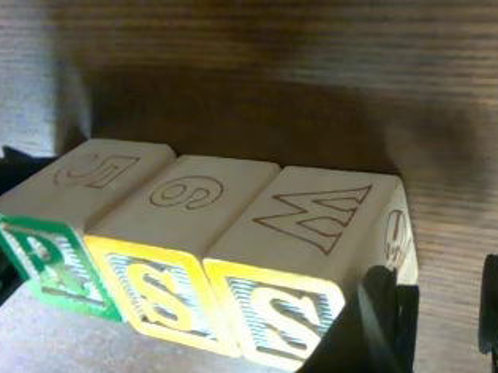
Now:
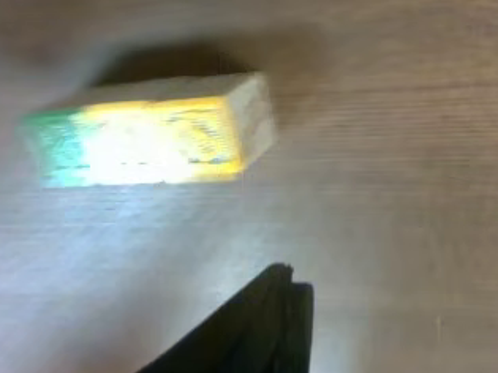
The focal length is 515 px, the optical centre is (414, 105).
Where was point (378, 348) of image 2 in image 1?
out of view
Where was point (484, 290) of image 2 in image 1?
out of view
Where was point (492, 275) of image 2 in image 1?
out of view
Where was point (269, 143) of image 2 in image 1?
hidden
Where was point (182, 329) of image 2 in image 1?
on the gripper
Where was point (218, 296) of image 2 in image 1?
on the gripper
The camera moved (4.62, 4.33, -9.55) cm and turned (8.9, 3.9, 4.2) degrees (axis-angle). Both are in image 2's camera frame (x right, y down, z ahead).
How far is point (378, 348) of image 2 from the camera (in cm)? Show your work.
In image 1: out of view, so can't triangulate
Depth ~ 24.5 cm
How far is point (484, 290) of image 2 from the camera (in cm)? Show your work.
In image 1: out of view, so can't triangulate
Depth ~ 22.0 cm
